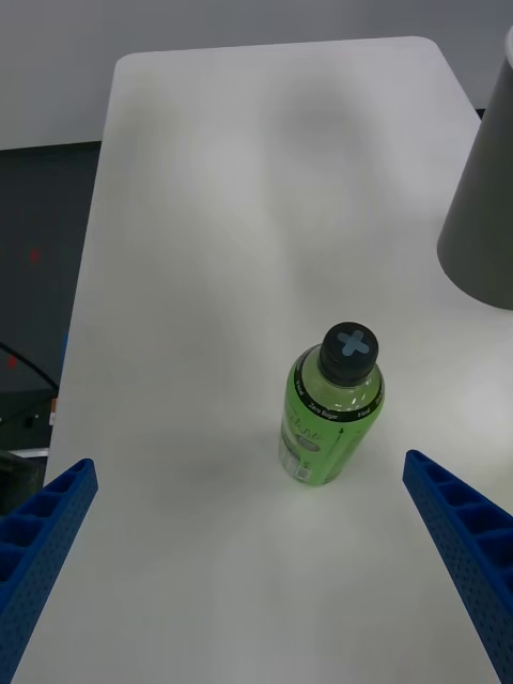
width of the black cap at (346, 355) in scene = 29 mm.
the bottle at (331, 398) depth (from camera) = 244 mm.
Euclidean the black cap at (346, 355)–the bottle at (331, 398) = 35 mm.
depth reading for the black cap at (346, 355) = 221 mm.
